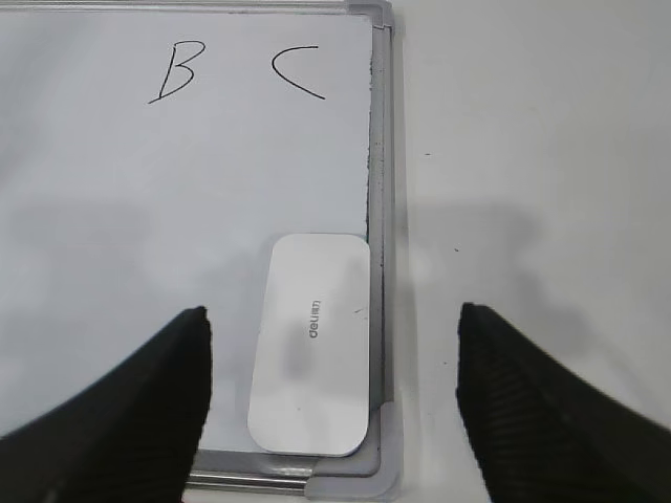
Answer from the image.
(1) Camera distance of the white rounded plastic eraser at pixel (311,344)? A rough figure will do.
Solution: It's about 11 in away.
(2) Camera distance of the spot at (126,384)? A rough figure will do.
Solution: It's about 3 in away.
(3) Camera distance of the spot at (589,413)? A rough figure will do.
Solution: It's about 3 in away.
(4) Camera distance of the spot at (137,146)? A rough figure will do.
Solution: It's about 16 in away.
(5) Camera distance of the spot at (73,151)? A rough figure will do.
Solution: It's about 16 in away.
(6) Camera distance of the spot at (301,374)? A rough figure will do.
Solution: It's about 11 in away.
